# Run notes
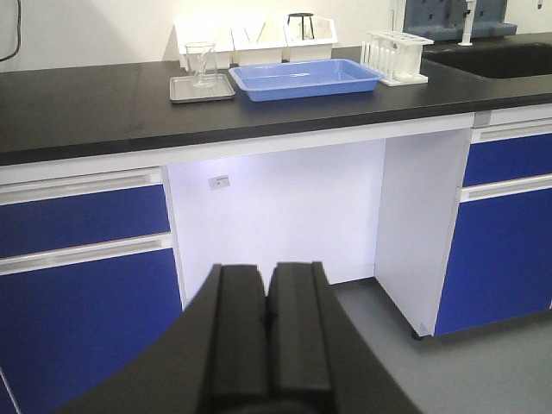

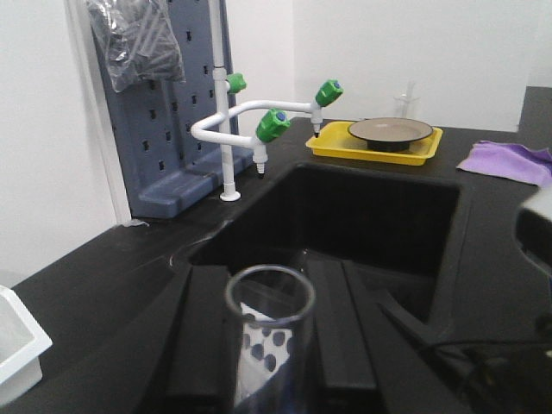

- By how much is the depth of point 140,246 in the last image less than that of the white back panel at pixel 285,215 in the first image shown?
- 21.7 inches
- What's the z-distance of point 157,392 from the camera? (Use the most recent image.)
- Approximately 2.9 inches
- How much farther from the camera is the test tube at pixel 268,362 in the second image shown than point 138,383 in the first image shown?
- 1.0 inches
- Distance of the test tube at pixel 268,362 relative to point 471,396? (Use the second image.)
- Approximately 16.8 inches
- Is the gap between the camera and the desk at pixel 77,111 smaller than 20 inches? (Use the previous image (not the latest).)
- No
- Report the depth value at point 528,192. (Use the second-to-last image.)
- Approximately 40.7 inches
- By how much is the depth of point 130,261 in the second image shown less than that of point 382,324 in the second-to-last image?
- 23.7 inches
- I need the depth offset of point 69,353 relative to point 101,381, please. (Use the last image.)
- Approximately 18.9 inches
